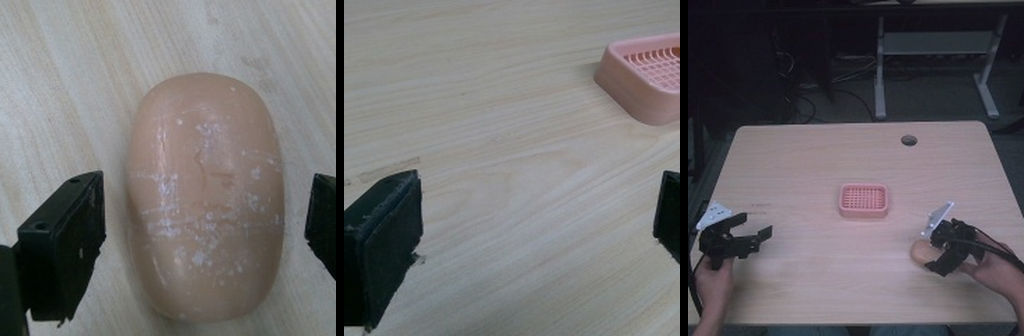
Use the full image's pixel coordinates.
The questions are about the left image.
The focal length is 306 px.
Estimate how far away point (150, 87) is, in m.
0.130
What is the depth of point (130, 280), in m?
0.125
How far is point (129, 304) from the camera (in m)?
0.125
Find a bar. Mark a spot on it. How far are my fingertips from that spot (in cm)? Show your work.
Where the fingertips would meet: at (200, 185), depth ≈ 11.2 cm
Bar: at (205, 192), depth ≈ 10.0 cm
Forward = object depth − fingertip depth = 10.0 − 11.2 = -1.2 cm
Right of the fingertips ≈ 0.1 cm
Down from the fingertips ≈ 0.2 cm
Total distance = √(forward² + right² + down²) = √((-1.2)² + 0.1² + 0.2²) = 1.2 cm
